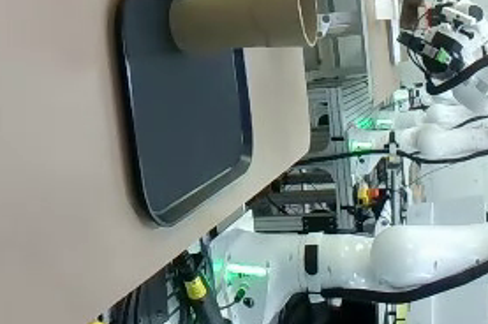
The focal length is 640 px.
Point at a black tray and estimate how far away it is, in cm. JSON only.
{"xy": [185, 106], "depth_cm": 75.6}
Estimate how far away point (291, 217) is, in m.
2.781
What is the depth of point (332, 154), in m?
2.640
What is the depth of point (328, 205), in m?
2.749
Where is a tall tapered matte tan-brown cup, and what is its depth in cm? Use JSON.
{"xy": [272, 9], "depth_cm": 66.6}
